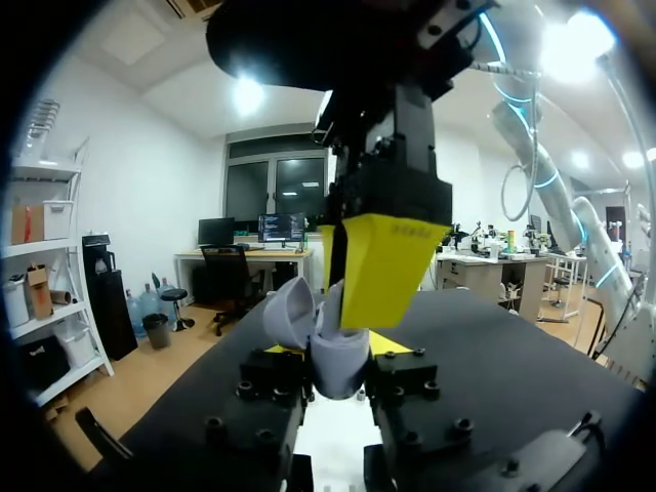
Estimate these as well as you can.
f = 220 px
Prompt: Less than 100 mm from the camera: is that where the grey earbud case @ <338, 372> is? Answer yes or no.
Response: yes

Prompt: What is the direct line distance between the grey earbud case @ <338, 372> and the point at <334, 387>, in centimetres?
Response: 1.2 cm or so.

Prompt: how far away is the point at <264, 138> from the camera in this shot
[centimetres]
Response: It's about 286.7 cm away.

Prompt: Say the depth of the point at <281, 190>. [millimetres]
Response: It's about 2969 mm away.

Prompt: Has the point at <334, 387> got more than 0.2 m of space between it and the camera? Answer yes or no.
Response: no

